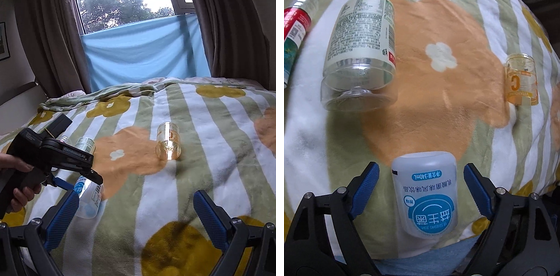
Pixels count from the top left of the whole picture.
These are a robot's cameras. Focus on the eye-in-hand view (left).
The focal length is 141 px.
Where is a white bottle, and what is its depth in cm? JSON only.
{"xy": [89, 197], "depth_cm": 23.3}
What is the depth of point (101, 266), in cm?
16.6
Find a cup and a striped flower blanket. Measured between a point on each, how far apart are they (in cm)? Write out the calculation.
Cup: at (168, 142), depth ~ 30.3 cm
Striped flower blanket: at (215, 137), depth ~ 33.8 cm
Difference across the image ~ 14.6 cm
Depth difference = 33.8 - 30.3 = 3.5 cm
Distance = sqrt(difference across the image**2 + depth difference**2) = sqrt(14.6**2 + 3.5**2) = 15.0 cm
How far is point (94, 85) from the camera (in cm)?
121.3
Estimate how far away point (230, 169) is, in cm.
24.5
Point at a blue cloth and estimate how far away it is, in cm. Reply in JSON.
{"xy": [144, 55], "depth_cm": 98.3}
